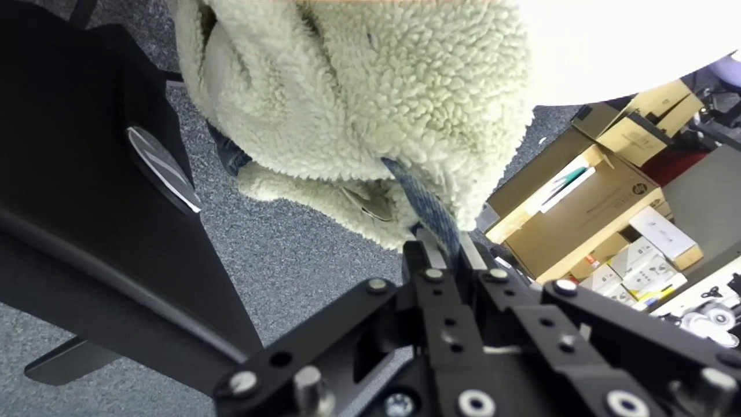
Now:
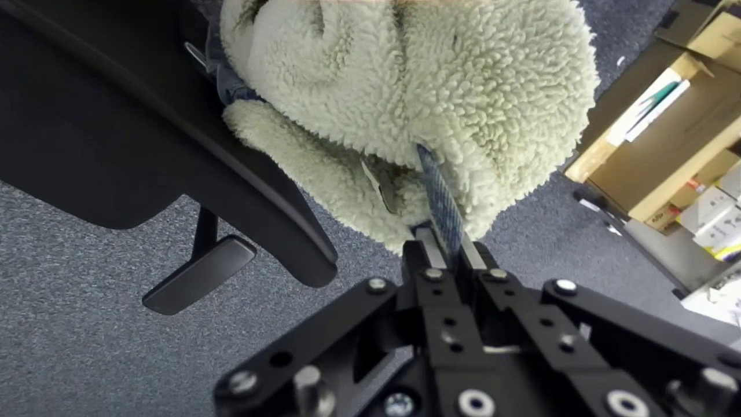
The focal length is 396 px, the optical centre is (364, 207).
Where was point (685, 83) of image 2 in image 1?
[591, 170]
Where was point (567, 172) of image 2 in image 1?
[488, 234]
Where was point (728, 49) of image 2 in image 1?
[626, 146]
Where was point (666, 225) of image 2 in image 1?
hidden
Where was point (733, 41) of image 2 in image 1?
[630, 141]
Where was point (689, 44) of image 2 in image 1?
[597, 137]
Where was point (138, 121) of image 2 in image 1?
[61, 289]
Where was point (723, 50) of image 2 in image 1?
[623, 146]
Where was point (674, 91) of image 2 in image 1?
[582, 175]
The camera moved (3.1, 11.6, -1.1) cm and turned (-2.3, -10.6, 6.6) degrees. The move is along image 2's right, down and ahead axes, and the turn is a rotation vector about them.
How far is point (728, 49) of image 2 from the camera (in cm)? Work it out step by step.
Same point in image 1: (626, 146)
Lens distortion: small
Without the rotation = (626, 146) rotated by (2.3, 10.6, -6.6) degrees = (739, 79)
Disparity in y = 79 - 49 = 30 px
Pixels from centre = 79 - 207 = -128 px
Depth = (focal length · move down - pixels from centre · move ahead) / disparity = (396 · 11.6 - (-128) · (-1.1)) / 30 = (4593.6 - 140.8) / 30 = 4452.8 / 30 = 148.4 cm
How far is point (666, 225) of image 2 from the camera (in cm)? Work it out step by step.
Same point in image 1: hidden, so can't triangulate
Depth ≈ 172.7 cm
